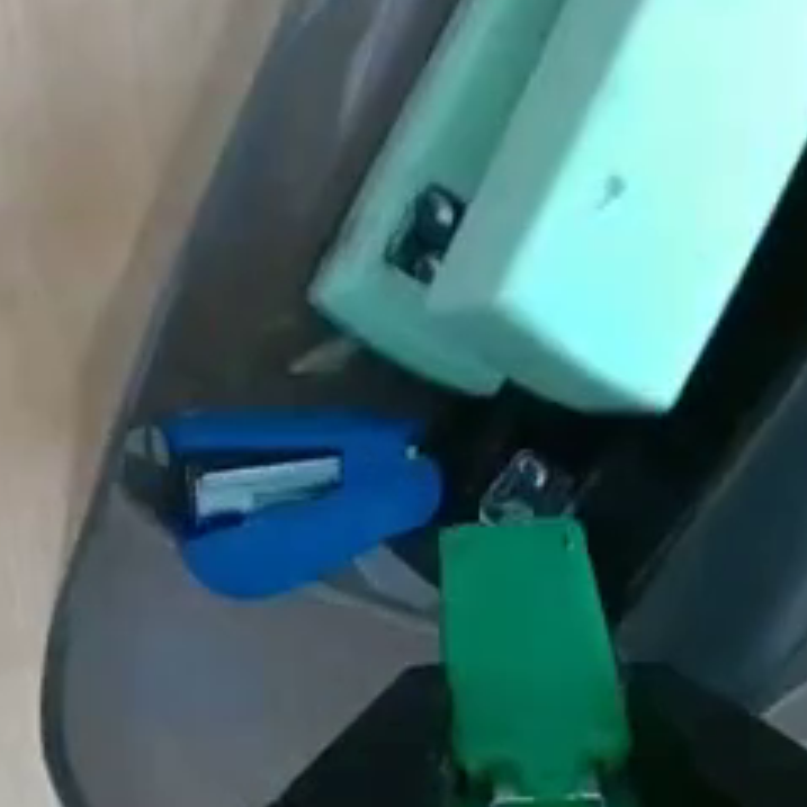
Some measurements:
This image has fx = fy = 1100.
Work out how far the mint-green stapler at column 585, row 160 is from the camera's viewpoint. Give it in inches. No need to be exact. Digits only. -> 5
width of the blue stapler at column 302, row 484? Give it in inches. No need to be exact. Digits only. -> 1
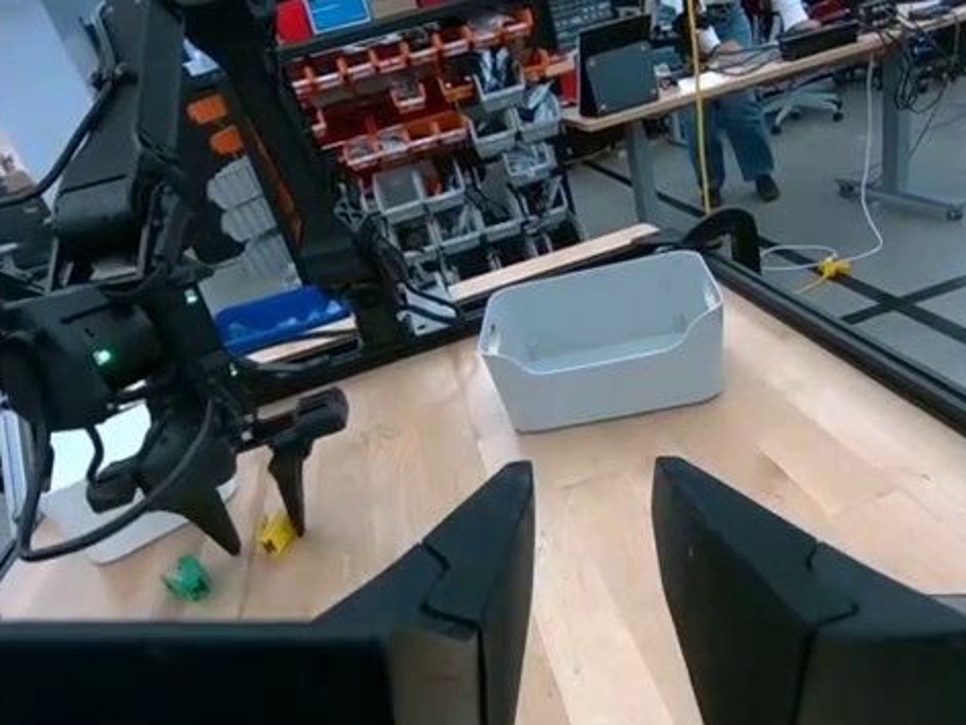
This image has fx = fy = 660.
Work out how far the white bin at column 603, row 335 is from the camera's viewpoint. Give it in inches. No need to be exact. Digits only. -> 25
width of the white bin at column 603, row 335? Give it in inches. No need to be exact. Digits only. -> 7
